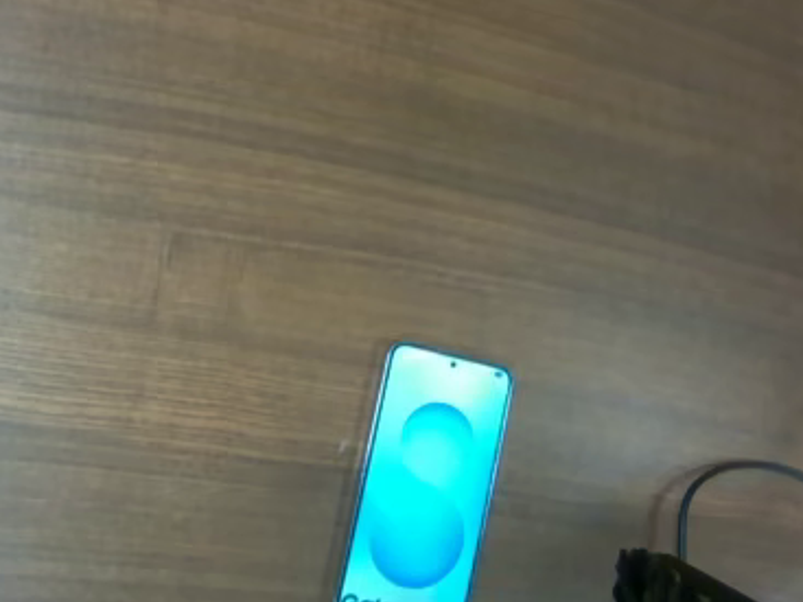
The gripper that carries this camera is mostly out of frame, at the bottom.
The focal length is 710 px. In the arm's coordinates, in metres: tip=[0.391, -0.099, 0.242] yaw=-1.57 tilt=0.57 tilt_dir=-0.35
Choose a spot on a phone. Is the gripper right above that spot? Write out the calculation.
Phone: pixel (445, 390)
Where the gripper would land: (181, 442)
Offset right in the image: about 0.134 m
Offset up in the image: about 0.027 m
Image right, in the arm's axes = (cos(yaw), sin(yaw)) = (cos(-1.57), sin(-1.57)) = (0.001, -1.000)
Image up, in the arm's axes = (-sin(yaw), cos(yaw)) = (1.000, 0.001)
Move = offset right * image right + offset up * image up = 0.134 * (0.001, -1.000) + 0.027 * (1.000, 0.001) = (0.027, -0.134) m
New position = tip + move = (0.391, -0.099) + (0.027, -0.134) = (0.418, -0.233) m
Distance to move = sqrt(0.027^2 + (-0.134)^2) = 0.137 m
Lined up (within 0.02 m)? 0.137 >= 0.02, so no
